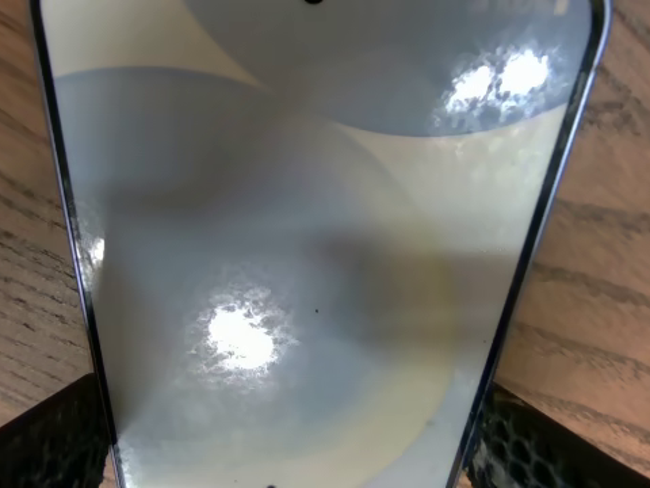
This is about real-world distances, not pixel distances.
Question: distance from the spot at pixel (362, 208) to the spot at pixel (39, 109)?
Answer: 2.1 inches

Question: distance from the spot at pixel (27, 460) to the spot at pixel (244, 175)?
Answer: 2.1 inches

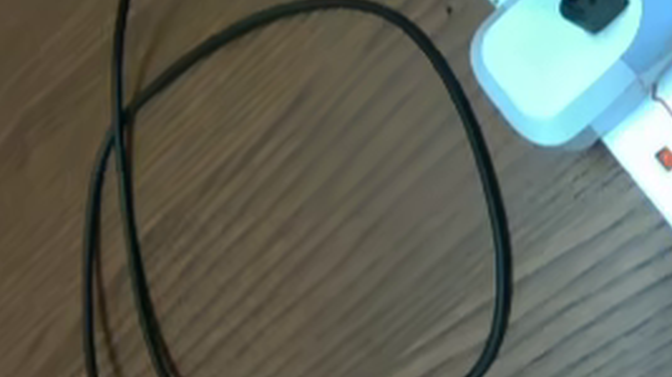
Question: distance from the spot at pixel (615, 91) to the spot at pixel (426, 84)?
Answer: 4.2 inches

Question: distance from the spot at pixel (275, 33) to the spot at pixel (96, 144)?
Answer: 4.6 inches

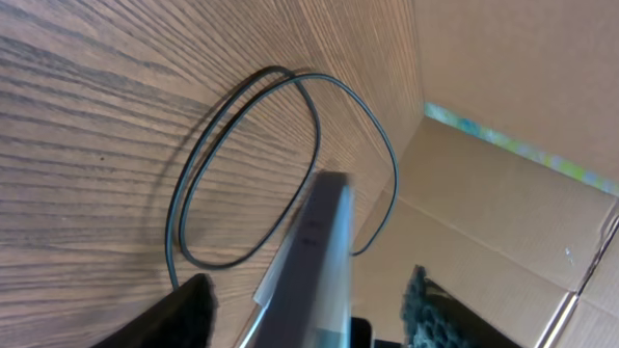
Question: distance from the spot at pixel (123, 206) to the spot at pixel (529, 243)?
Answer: 29.8 inches

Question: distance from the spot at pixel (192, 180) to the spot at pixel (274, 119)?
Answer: 3.8 inches

